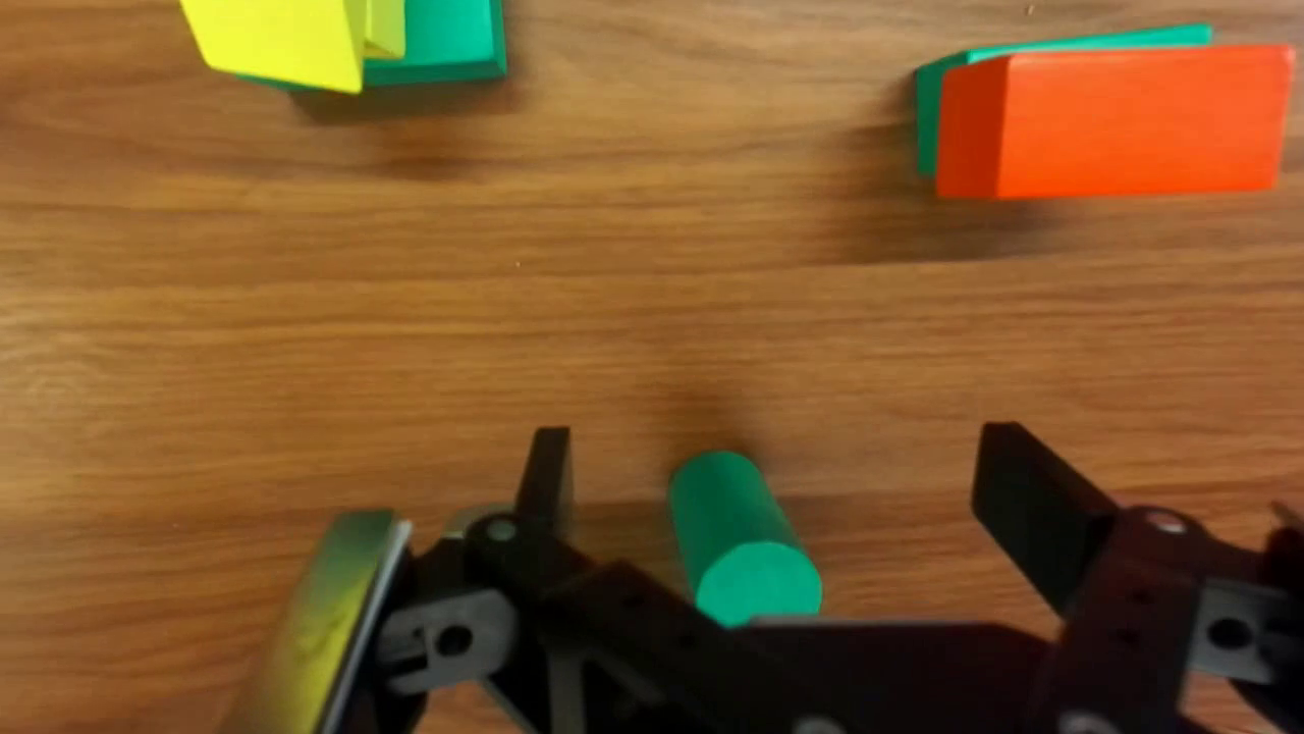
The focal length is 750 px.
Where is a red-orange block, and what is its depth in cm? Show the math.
Position in the image: (1131, 122)
Opposite edges: (1112, 49), (1116, 196)
Span in pixels = √((1116 − 1112)² + (196 − 49)²) = 147 px
Actual span ≈ 2.9 cm
Depth = focal length × actual span / span in pixels = 750 × 2.9 / 147 = 14.8 cm
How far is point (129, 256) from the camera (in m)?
0.203
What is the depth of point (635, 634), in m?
0.086
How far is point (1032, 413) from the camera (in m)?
0.227
